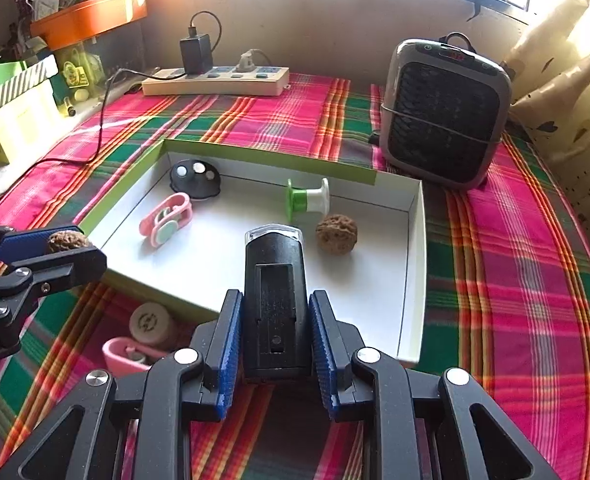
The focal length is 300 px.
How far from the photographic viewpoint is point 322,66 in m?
0.50

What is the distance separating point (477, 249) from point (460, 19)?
1.393 ft

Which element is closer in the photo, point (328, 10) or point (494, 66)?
point (494, 66)

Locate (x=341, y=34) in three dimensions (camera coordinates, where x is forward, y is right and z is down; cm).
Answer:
(44.5, 9.2, -37.0)

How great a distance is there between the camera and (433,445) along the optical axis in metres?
0.06

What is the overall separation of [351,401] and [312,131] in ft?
1.03

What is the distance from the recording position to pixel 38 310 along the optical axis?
170mm

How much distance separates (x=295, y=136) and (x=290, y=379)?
282mm

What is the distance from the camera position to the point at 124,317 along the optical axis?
6.96 inches

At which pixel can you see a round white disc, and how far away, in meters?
(149, 323), 0.157 meters

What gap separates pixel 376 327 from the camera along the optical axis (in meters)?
0.18

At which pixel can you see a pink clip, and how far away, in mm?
[125,355], 144 mm

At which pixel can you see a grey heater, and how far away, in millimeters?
(445, 115), 219 millimeters

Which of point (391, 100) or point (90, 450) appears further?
point (391, 100)

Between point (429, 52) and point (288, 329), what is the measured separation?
23.8 centimetres

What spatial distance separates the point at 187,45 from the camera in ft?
1.25

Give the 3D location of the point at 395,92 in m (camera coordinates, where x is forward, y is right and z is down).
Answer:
(0.232, 0.092, -0.129)

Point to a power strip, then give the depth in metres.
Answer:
(217, 81), 0.401 metres

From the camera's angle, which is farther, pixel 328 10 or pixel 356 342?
pixel 328 10

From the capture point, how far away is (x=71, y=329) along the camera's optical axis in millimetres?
165

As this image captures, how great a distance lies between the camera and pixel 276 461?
12.7 cm
